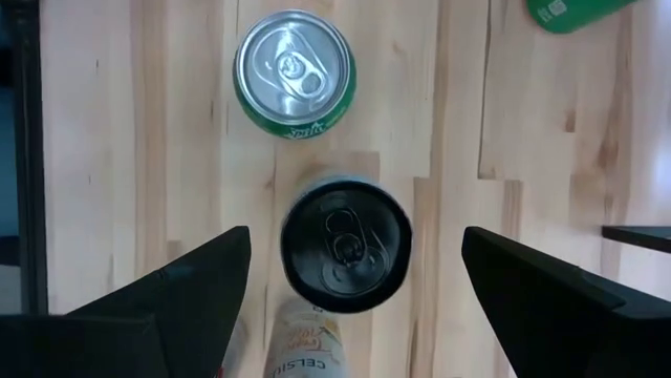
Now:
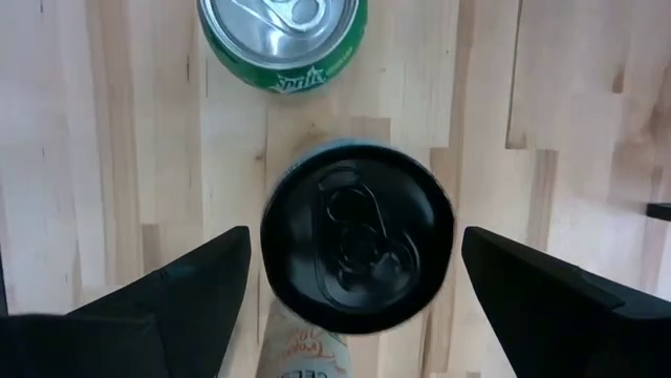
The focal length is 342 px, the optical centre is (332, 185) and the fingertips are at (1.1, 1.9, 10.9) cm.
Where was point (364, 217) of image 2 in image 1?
[351, 230]
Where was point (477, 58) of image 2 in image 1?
[452, 103]
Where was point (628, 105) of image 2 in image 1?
[580, 143]
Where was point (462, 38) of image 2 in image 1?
[439, 87]
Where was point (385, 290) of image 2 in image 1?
[365, 281]
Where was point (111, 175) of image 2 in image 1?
[144, 199]
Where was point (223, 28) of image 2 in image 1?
[252, 95]
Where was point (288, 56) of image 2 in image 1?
[298, 114]
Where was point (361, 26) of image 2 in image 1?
[351, 93]
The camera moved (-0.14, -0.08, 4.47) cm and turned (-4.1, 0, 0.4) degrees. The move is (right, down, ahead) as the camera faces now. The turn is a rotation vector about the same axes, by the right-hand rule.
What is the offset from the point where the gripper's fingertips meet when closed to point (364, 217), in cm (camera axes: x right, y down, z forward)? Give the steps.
In image 1: (351, 230)
Lens distortion: small
Corrected for the turn = (351, 230) rotated by (4.1, 0, -0.4) degrees = (351, 205)
Disparity in x = 351 - 364 = -13 px
Pixels from centre = 351 - 332 = 19 px
Depth = (focal length * move right - pixels from centre * move ahead) / disparity = (342 * (-0.14) - 19 * 4.47) / (-13) = (-47.88 - 84.93) / (-13) = -132.81 / (-13) = 10.2 cm
Right of the camera = (x - centre x) * depth / focal length = (364 - 332) * 10.2 / 342 = 1.0 cm
Down from the camera = (y - centre y) * depth / focal length = (217 - 185) * 10.2 / 342 = 1.0 cm
Offset = (right, down, depth) - fingertips = (1.0, 1.0, 10.2) - (1.1, 1.9, 10.9) = (-0.1, -0.9, -0.7) cm
Between the fingers? maybe
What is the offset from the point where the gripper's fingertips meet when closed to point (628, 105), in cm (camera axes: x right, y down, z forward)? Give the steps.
In image 1: (580, 143)
Lens distortion: small
Corrected for the turn = (580, 143) rotated by (4.1, 0, -0.4) degrees = (583, 116)
Disparity in x = 583 - 628 = -45 px
Pixels from centre = 583 - 332 = 251 px
Depth = (focal length * move right - pixels from centre * move ahead) / disparity = (342 * (-0.14) - 251 * 4.47) / (-45) = (-47.88 - 1121.97) / (-45) = -1169.85 / (-45) = 26.0 cm
Right of the camera: about 22.8 cm
Down from the camera: about -6.1 cm
Offset = (right, down, depth) - fingertips = (22.8, -6.1, 26.0) - (1.1, 1.9, 10.9) = (21.7, -8.0, 15.1) cm
Between the fingers? no
